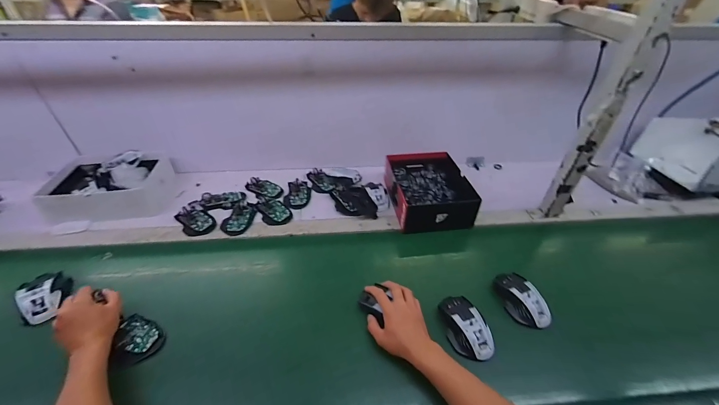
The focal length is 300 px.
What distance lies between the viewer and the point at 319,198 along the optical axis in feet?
2.761

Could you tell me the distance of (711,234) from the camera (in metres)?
0.829

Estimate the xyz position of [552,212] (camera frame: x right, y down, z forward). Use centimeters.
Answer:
(50.3, 2.7, 79.0)

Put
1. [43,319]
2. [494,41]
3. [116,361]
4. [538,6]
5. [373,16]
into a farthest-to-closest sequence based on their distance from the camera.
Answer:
[373,16]
[494,41]
[538,6]
[43,319]
[116,361]

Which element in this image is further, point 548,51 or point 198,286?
point 548,51

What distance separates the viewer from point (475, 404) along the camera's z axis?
0.430 meters

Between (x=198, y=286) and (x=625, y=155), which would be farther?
(x=625, y=155)

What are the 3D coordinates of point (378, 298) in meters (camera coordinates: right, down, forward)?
(0.034, 0.175, 0.551)

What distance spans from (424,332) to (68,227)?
0.871 metres

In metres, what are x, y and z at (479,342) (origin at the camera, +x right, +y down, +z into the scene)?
(0.206, 0.241, 0.522)

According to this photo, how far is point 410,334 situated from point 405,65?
2.822 feet

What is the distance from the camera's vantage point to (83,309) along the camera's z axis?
0.481 meters

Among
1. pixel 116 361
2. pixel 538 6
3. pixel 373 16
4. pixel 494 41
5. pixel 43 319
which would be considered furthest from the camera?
pixel 373 16

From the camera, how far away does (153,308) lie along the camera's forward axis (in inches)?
22.67

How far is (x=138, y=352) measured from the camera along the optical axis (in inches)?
20.15

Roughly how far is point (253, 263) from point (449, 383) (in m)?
0.452

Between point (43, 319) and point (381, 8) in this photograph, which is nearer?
point (43, 319)

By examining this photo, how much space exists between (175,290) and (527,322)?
68.4cm

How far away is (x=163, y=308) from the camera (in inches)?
22.75

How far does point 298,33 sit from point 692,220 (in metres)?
1.135

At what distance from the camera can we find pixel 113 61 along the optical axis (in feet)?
2.417

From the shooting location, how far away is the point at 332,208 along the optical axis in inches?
31.86

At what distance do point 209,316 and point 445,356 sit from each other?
0.437 m
